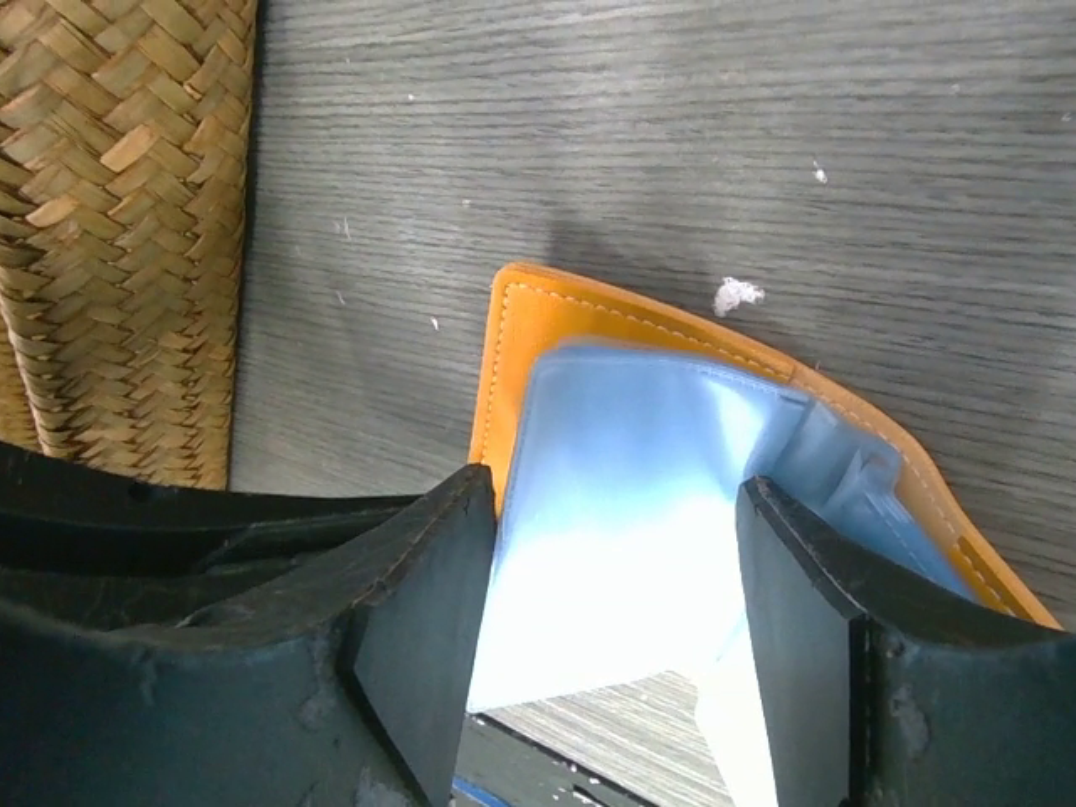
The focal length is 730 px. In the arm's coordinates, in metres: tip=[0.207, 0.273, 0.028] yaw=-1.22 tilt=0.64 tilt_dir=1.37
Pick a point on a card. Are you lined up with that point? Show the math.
Card: at (619, 454)
Spot straight below the gripper: (614, 487)
Offset right in the image ≈ 0.007 m
Offset up in the image ≈ 0.016 m
Image right, in the arm's axes = (cos(yaw), sin(yaw)) = (cos(-1.22), sin(-1.22)) = (0.344, -0.939)
Image up, in the arm's axes = (-sin(yaw), cos(yaw)) = (0.939, 0.344)
Move = offset right × image right + offset up × image up = 0.007 × (0.344, -0.939) + 0.016 × (0.939, 0.344) = (0.017, -0.001) m
New position = tip + move = (0.207, 0.273) + (0.017, -0.001) = (0.224, 0.272) m
Length of the move = √(0.017² + (-0.001)²) = 0.017 m
Lined up (within 0.02 m)? 0.017 < 0.02, so yes
